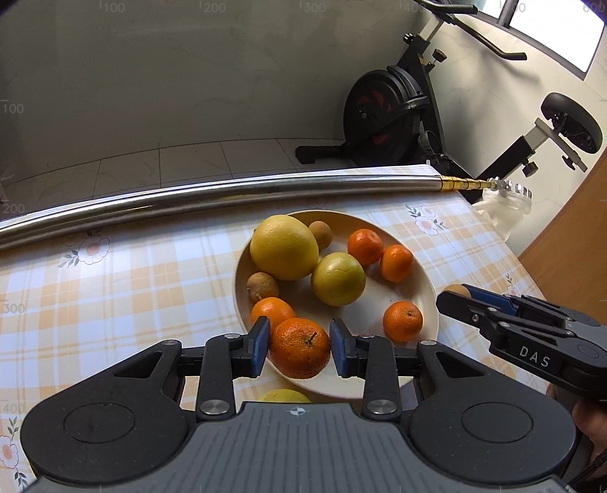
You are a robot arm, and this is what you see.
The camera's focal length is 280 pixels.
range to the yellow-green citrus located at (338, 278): 22.8cm
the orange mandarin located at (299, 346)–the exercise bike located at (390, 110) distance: 114.9cm
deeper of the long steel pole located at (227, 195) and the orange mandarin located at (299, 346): the long steel pole
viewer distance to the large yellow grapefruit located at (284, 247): 23.2cm
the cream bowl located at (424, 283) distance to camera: 27.5cm
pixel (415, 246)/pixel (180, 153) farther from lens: pixel (180, 153)
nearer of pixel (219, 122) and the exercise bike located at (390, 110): the exercise bike located at (390, 110)
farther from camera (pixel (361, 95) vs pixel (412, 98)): pixel (361, 95)
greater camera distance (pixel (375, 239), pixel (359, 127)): pixel (359, 127)
